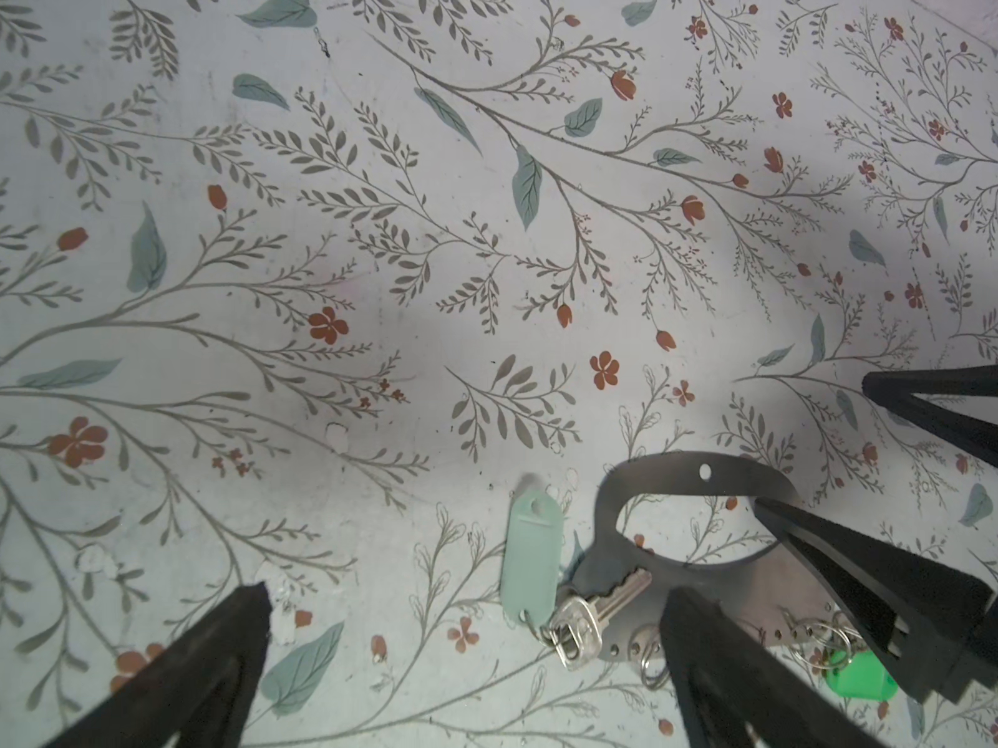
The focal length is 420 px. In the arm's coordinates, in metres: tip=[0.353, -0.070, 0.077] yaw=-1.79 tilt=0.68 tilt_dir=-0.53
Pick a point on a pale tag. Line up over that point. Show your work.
Pale tag: at (530, 560)
Where the gripper would land: (414, 540)
Error right in the picture ≈ 0.049 m
Error up in the picture ≈ -0.010 m
Picture right, in the arm's axes = (cos(yaw), sin(yaw)) = (cos(-1.79), sin(-1.79)) = (-0.217, -0.976)
Picture up, in the arm's axes = (-sin(yaw), cos(yaw)) = (0.976, -0.217)
Move = error right * picture right + error up * picture up = 0.049 * (-0.217, -0.976) + (-0.010) * (0.976, -0.217) = (-0.020, -0.046) m
Target = tip + move = (0.353, -0.070) + (-0.020, -0.046) = (0.333, -0.116) m
Distance to move = sqrt((-0.020)^2 + (-0.046)^2) = 0.050 m
Lined up before the move (within 0.02 m)? 0.050 >= 0.02, so no
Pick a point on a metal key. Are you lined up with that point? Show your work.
Metal key: at (591, 616)
Where the gripper would land: (414, 540)
Error right in the picture ≈ 0.077 m
Error up in the picture ≈ -0.033 m
Picture right, in the arm's axes = (cos(yaw), sin(yaw)) = (cos(-1.79), sin(-1.79)) = (-0.217, -0.976)
Picture up, in the arm's axes = (-sin(yaw), cos(yaw)) = (0.976, -0.217)
Move = error right * picture right + error up * picture up = 0.077 * (-0.217, -0.976) + (-0.033) * (0.976, -0.217) = (-0.049, -0.068) m
Target = tip + move = (0.353, -0.070) + (-0.049, -0.068) = (0.304, -0.138) m
Distance to move = sqrt((-0.049)^2 + (-0.068)^2) = 0.084 m
Lined up (within 0.02 m)? 0.084 >= 0.02, so no
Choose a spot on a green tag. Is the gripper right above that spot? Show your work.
Green tag: at (861, 674)
Where the gripper would land: (414, 540)
Error right in the picture ≈ 0.221 m
Error up in the picture ≈ -0.070 m
Picture right, in the arm's axes = (cos(yaw), sin(yaw)) = (cos(-1.79), sin(-1.79)) = (-0.217, -0.976)
Picture up, in the arm's axes = (-sin(yaw), cos(yaw)) = (0.976, -0.217)
Move = error right * picture right + error up * picture up = 0.221 * (-0.217, -0.976) + (-0.070) * (0.976, -0.217) = (-0.116, -0.201) m
Target = tip + move = (0.353, -0.070) + (-0.116, -0.201) = (0.237, -0.271) m
Distance to move = sqrt((-0.116)^2 + (-0.201)^2) = 0.232 m
Lined up (within 0.02 m)? 0.232 >= 0.02, so no
